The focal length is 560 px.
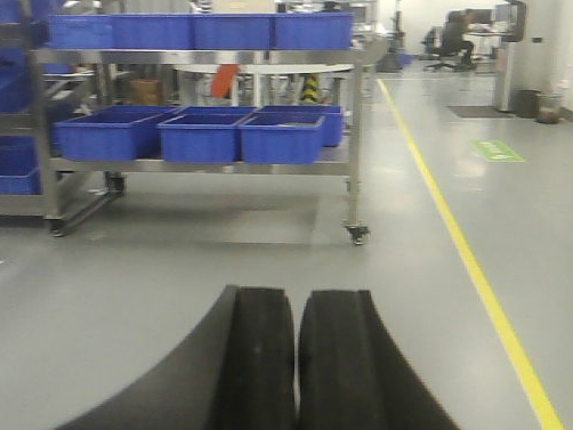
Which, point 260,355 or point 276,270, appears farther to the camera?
point 276,270

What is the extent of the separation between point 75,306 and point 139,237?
662 mm

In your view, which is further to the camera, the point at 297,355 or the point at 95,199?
the point at 95,199

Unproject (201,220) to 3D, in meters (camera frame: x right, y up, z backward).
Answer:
(-0.444, -0.029, -2.932)

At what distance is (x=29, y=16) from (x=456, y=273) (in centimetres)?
212.5

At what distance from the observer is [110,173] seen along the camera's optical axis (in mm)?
3288

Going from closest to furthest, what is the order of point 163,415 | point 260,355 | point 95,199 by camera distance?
point 163,415
point 260,355
point 95,199

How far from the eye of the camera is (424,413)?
78 millimetres

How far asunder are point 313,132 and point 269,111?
0.612m

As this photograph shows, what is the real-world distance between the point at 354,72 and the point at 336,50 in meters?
0.116

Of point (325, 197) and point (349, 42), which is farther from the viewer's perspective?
point (325, 197)

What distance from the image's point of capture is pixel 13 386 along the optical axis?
1.674 metres

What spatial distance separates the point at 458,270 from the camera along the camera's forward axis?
91.00 inches

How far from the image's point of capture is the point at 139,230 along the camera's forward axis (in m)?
2.817

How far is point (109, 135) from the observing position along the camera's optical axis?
2517 millimetres

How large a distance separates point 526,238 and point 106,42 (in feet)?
6.805

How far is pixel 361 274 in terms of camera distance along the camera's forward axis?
2.293 metres

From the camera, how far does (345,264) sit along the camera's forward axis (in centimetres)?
237.8

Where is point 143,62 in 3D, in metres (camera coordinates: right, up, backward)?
(-0.606, 0.648, -2.358)

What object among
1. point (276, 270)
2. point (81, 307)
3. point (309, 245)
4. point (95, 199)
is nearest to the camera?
point (81, 307)

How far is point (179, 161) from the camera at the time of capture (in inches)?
97.06

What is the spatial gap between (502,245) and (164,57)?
1.692 m

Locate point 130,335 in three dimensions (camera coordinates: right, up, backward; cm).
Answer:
(-52.3, -40.6, -190.5)
